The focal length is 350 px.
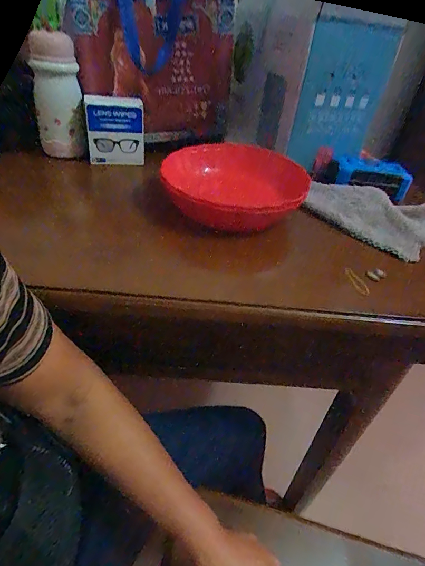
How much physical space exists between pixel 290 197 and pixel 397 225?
0.166 m

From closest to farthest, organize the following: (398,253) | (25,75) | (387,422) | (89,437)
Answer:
1. (89,437)
2. (398,253)
3. (25,75)
4. (387,422)

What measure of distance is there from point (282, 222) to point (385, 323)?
0.841ft

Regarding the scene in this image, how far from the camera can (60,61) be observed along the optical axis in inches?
21.64

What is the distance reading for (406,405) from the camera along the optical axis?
1799 mm

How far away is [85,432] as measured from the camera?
365 mm

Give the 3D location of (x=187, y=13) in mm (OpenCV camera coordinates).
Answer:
(-39, -433, 563)

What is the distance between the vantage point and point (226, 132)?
72.8cm

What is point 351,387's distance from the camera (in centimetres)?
49.5

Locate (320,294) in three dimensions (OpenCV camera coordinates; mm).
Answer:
(193, 20, 627)

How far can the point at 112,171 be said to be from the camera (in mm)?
626

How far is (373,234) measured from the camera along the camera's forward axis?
0.533 m

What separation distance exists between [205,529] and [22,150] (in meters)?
0.626

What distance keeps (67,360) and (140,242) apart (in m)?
0.366

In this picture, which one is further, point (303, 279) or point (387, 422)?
point (387, 422)

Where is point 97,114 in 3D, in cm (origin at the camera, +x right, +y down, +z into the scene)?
(-19.0, -27.7, 57.6)

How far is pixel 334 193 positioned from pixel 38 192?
517mm

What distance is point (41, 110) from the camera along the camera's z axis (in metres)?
0.585

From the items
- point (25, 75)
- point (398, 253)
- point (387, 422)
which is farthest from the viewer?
point (387, 422)

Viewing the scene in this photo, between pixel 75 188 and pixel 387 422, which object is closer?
pixel 75 188

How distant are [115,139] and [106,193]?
96mm

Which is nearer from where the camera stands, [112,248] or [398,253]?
[398,253]

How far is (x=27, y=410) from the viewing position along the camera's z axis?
0.328 metres
